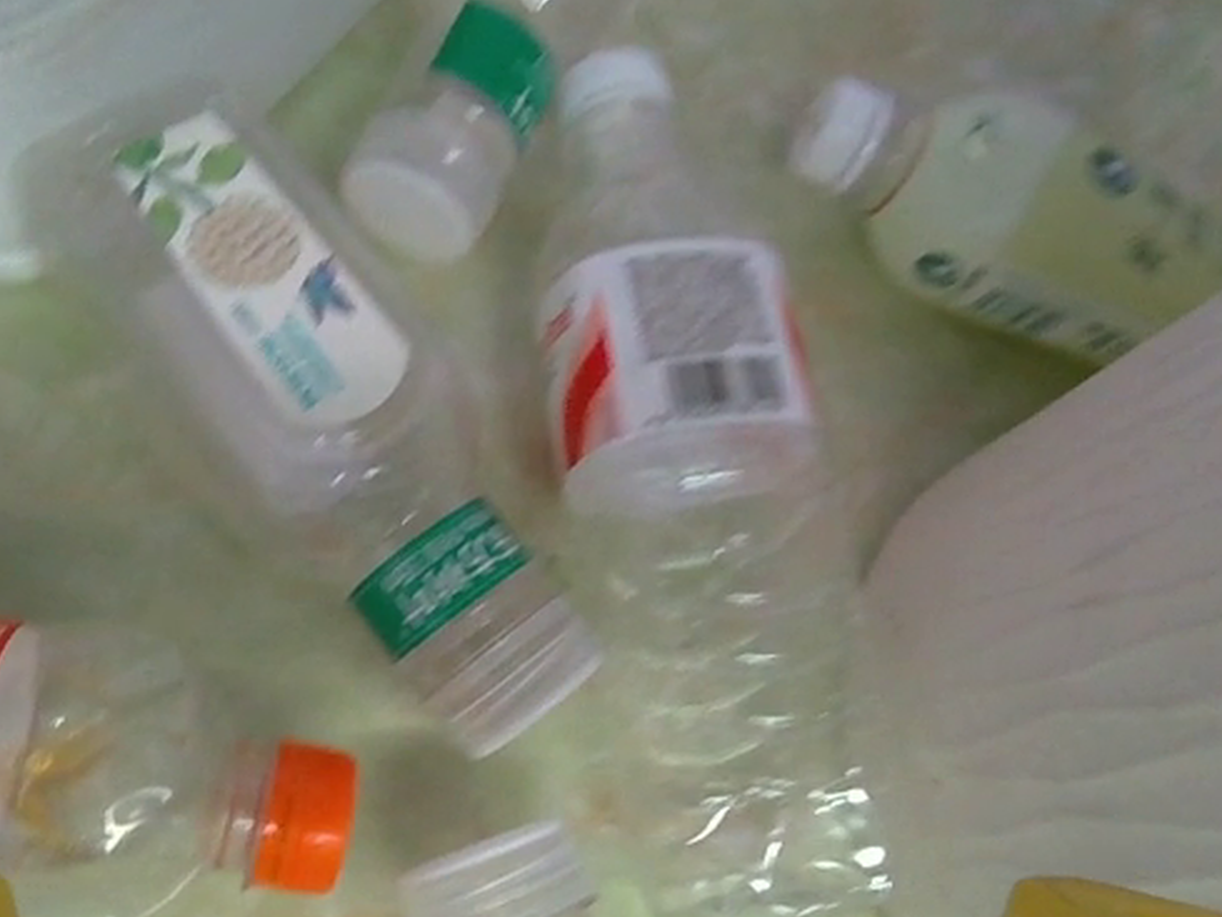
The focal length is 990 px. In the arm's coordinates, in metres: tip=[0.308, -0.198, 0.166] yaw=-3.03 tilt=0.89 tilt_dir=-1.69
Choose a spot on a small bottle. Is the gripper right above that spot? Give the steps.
Small bottle: at (1008, 216)
Where the gripper would land: (331, 893)
Offset right in the image ≈ 0.190 m
Offset up in the image ≈ 0.201 m
Image right, in the arm's axes = (cos(yaw), sin(yaw)) = (cos(-3.03), sin(-3.03)) = (-0.994, -0.111)
Image up, in the arm's axes = (-sin(yaw), cos(yaw)) = (0.111, -0.994)
Move = offset right * image right + offset up * image up = 0.190 * (-0.994, -0.111) + 0.201 * (0.111, -0.994) = (-0.167, -0.221) m
New position = tip + move = (0.308, -0.198) + (-0.167, -0.221) = (0.141, -0.419) m
Distance to move = sqrt((-0.167)^2 + (-0.221)^2) = 0.277 m
Lined up (within 0.02 m)? 0.277 >= 0.02, so no
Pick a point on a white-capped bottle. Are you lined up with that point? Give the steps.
White-capped bottle: at (321, 423)
Where the gripper would land: (331, 893)
Offset right in the image ≈ -0.015 m
Offset up in the image ≈ 0.090 m
Image right, in the arm's axes = (cos(yaw), sin(yaw)) = (cos(-3.03), sin(-3.03)) = (-0.994, -0.111)
Image up, in the arm's axes = (-sin(yaw), cos(yaw)) = (0.111, -0.994)
Move = offset right * image right + offset up * image up = -0.015 * (-0.994, -0.111) + 0.090 * (0.111, -0.994) = (0.025, -0.088) m
New position = tip + move = (0.308, -0.198) + (0.025, -0.088) = (0.333, -0.286) m
Distance to move = sqrt(0.025^2 + (-0.088)^2) = 0.091 m
Lined up (within 0.02 m)? 0.091 >= 0.02, so no
